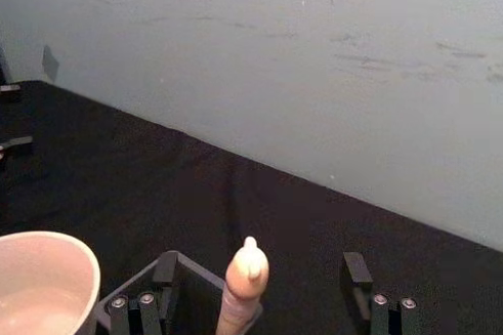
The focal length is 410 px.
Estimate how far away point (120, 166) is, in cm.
54.0
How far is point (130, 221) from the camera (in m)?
0.438
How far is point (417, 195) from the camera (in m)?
0.422
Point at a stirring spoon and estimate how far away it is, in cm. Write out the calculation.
Location: (242, 300)
Edge pixels: (223, 292), (260, 299)
Apparent size = sqrt((260 - 223)**2 + (299 - 292)**2) = 38 px
Physical size ~ 1.6 cm
Distance from the camera = focal length * physical size / apparent size = 410 * 1.6 / 38 = 17.3 cm
